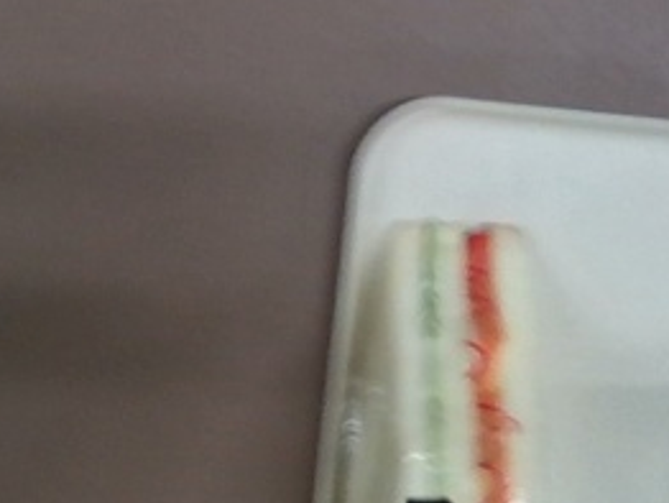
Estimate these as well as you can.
Input: Depth of the tray @ column 657, row 228 from the viewer?
Output: 40.4 cm
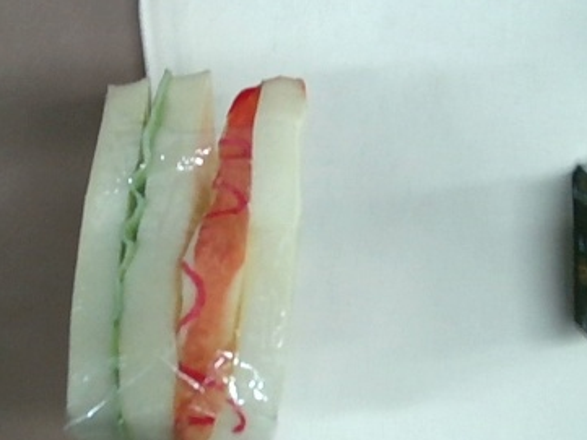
Input: Depth of the point at column 345, row 145 from the viewer?
Output: 25.7 cm
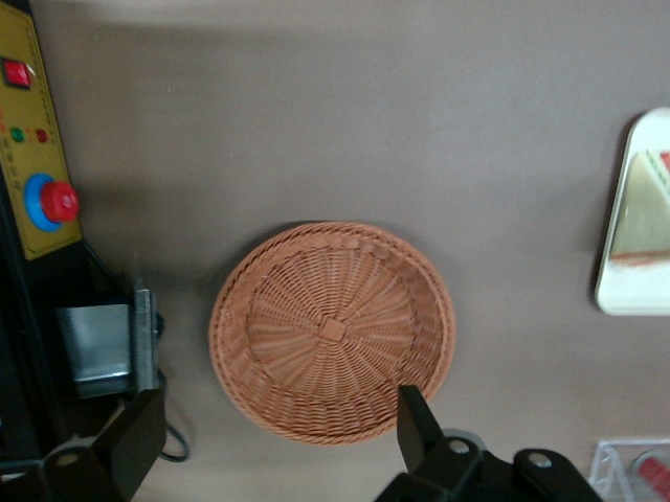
Input: Depth of the point at column 51, row 196 from the viewer?
Output: 39.3 cm
